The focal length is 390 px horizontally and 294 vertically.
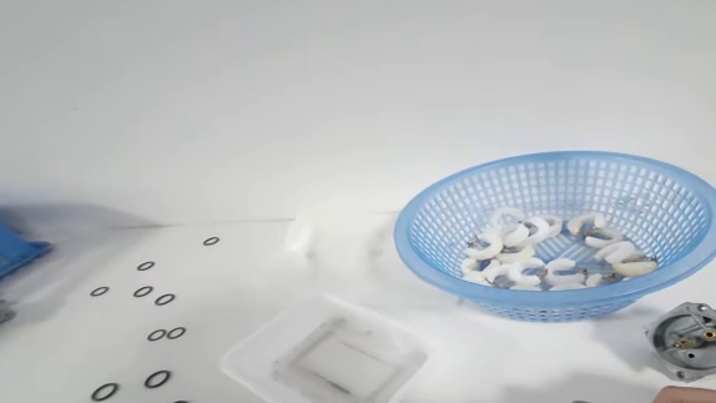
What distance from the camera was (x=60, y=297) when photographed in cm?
65.2

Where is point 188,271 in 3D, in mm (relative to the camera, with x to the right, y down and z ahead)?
(-224, 130, 603)

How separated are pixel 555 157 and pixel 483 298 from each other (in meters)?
0.260

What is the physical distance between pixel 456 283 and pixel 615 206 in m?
0.251

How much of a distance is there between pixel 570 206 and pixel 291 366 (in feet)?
1.229

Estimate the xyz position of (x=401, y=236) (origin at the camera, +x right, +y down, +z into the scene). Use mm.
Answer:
(38, 40, 357)

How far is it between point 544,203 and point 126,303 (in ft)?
1.816

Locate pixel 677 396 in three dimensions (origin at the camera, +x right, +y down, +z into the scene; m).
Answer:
(0.170, 0.137, 0.157)

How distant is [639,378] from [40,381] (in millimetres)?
598

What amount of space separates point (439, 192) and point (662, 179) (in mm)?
221

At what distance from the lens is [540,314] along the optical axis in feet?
0.908

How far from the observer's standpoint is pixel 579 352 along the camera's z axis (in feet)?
0.862

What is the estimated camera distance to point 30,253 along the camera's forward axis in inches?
31.59

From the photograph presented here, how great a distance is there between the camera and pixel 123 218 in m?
0.895

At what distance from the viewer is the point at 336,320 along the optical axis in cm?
40.3

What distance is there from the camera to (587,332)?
27.8 centimetres

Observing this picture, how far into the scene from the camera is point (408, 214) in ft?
1.283

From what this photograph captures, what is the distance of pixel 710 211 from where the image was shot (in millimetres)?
256
